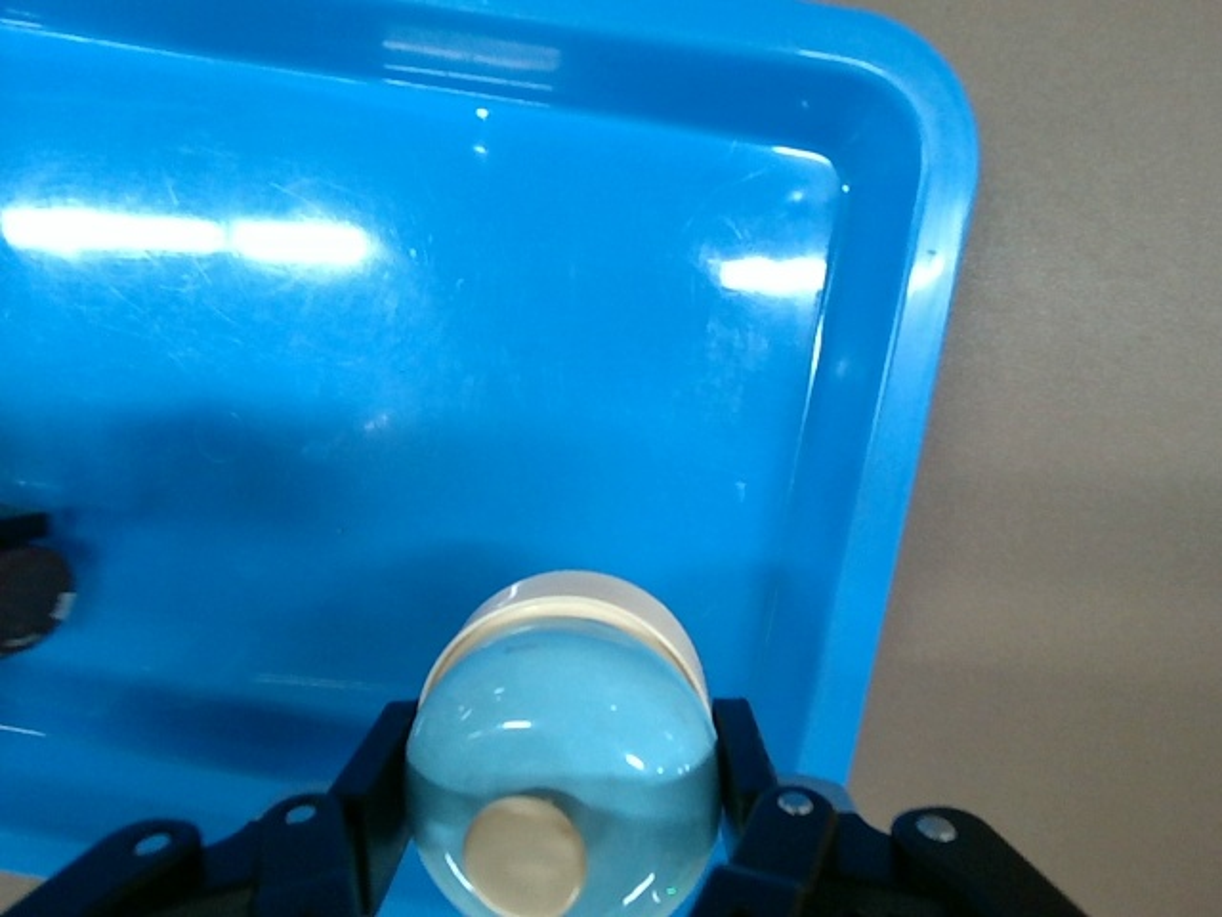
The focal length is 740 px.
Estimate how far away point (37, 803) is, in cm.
22.7
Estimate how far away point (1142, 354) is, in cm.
21.1
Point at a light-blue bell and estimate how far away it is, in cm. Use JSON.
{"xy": [564, 734], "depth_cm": 12.0}
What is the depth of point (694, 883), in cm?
12.7
